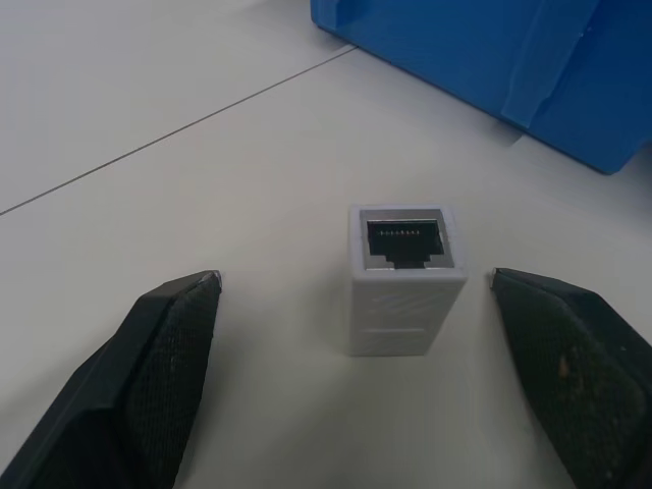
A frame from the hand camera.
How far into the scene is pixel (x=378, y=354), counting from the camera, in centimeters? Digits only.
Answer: 9.2
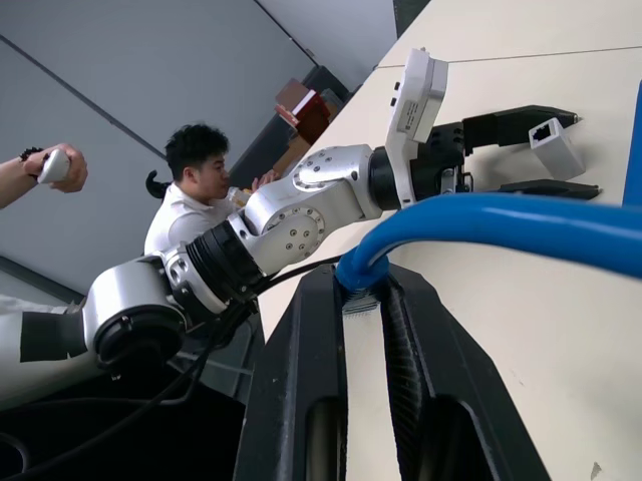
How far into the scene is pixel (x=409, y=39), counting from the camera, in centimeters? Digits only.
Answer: 71.7
